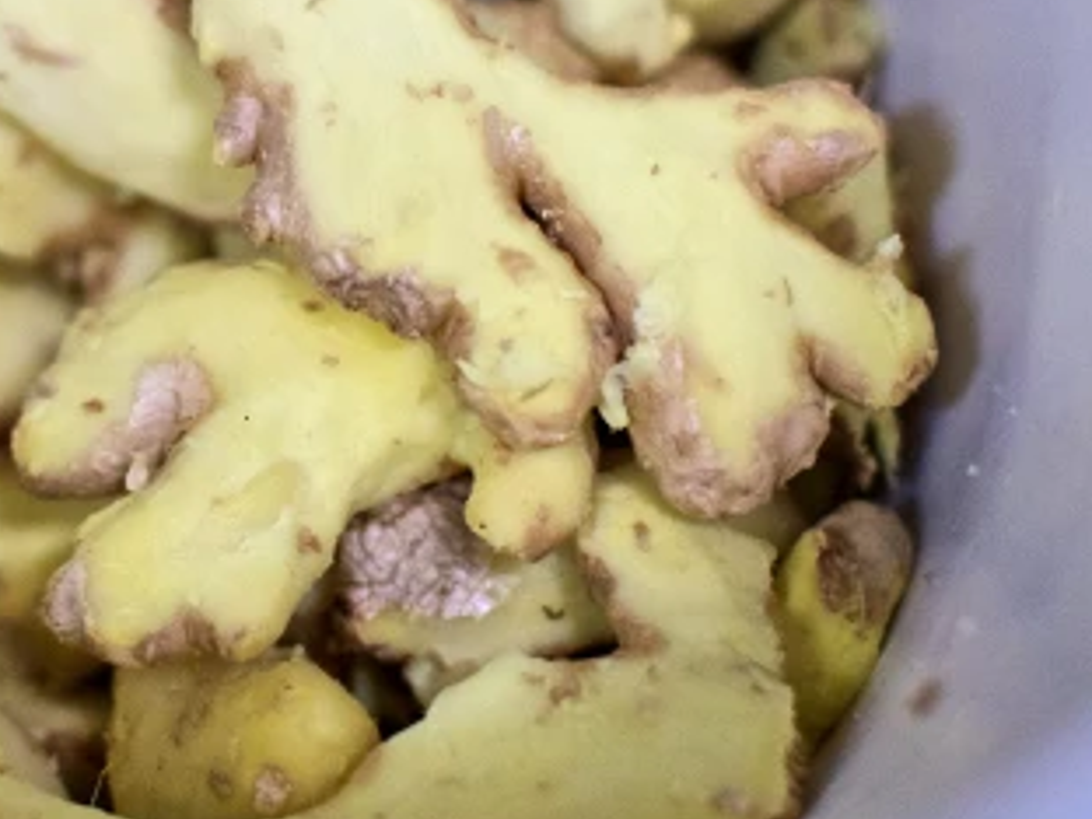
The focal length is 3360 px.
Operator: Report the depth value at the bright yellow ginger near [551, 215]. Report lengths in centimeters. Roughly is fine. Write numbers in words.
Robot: Forty-one centimetres.
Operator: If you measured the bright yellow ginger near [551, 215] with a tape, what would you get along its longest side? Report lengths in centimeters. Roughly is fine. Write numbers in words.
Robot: Ten centimetres.
